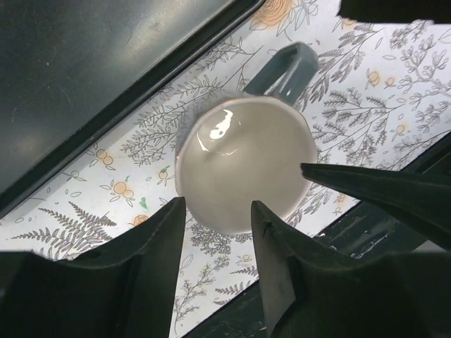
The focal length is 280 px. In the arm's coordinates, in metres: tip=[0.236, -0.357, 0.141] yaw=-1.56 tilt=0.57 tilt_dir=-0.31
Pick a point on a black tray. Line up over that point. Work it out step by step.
Black tray: at (83, 61)
Going straight down, the gripper lands at: (199, 162)
Gap right in the image: about -0.087 m
Gap up in the image: about 0.075 m
Image right, in the arm's axes = (cos(yaw), sin(yaw)) = (cos(-1.56), sin(-1.56)) = (0.011, -1.000)
Image up, in the arm's axes = (-sin(yaw), cos(yaw)) = (1.000, 0.011)
Move = gap right * image right + gap up * image up = -0.087 * (0.011, -1.000) + 0.075 * (1.000, 0.011) = (0.074, 0.088) m
New position = tip + move = (0.236, -0.357) + (0.074, 0.088) = (0.310, -0.269) m
Distance to move = sqrt(0.074^2 + 0.088^2) = 0.115 m
Lined up already (within 0.02 m)? 0.115 >= 0.02, so no
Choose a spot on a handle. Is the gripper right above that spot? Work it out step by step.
Handle: at (301, 70)
Going straight down, the gripper lands at: (199, 162)
Gap right in the image: about 0.048 m
Gap up in the image: about 0.068 m
Image right, in the arm's axes = (cos(yaw), sin(yaw)) = (cos(-1.56), sin(-1.56)) = (0.011, -1.000)
Image up, in the arm's axes = (-sin(yaw), cos(yaw)) = (1.000, 0.011)
Move = gap right * image right + gap up * image up = 0.048 * (0.011, -1.000) + 0.068 * (1.000, 0.011) = (0.069, -0.047) m
New position = tip + move = (0.236, -0.357) + (0.069, -0.047) = (0.305, -0.404) m
Distance to move = sqrt(0.069^2 + (-0.047)^2) = 0.083 m
Lined up (within 0.02 m)? 0.083 >= 0.02, so no
